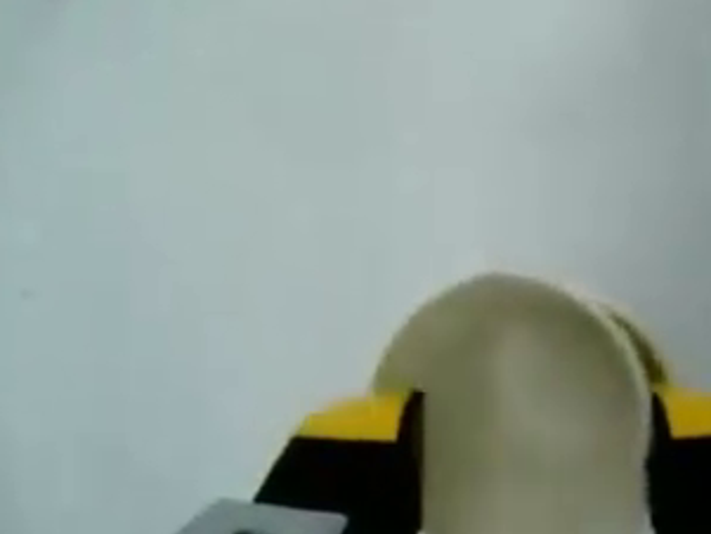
Prompt: If I'm looking through this camera, how far away is the point at [331, 140]?
Response: Approx. 279 mm

Prompt: If I'm looking through this camera, how far away is the white bench at [305, 72]?
Response: Approx. 293 mm

Prompt: If I'm looking through this camera, how far away is the point at [355, 313]?
Response: Approx. 265 mm

Prompt: If I'm looking through this camera, how far away is the point at [298, 150]?
Response: Approx. 289 mm

